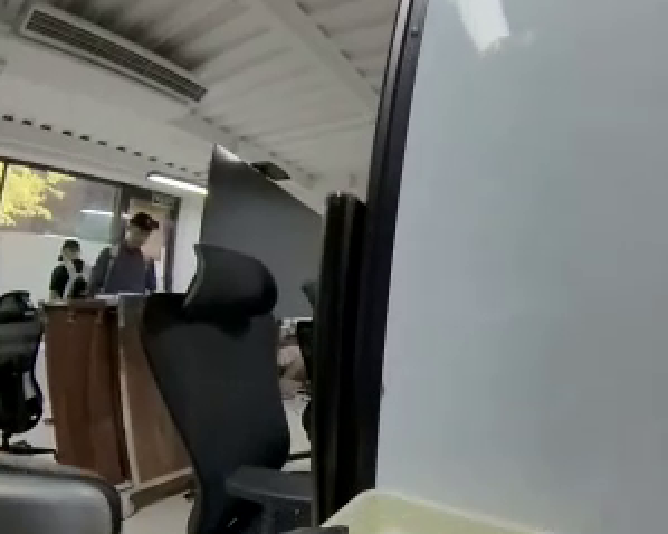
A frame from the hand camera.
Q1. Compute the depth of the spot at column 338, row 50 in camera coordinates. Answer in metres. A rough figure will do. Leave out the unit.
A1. 3.26

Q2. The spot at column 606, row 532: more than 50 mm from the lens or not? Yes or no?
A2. Yes.

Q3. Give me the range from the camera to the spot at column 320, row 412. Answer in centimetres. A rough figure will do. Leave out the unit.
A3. 19

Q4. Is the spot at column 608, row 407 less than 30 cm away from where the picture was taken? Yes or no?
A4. Yes.

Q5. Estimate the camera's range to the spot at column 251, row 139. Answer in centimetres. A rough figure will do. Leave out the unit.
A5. 511

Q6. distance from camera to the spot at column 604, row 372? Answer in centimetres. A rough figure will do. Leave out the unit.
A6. 11

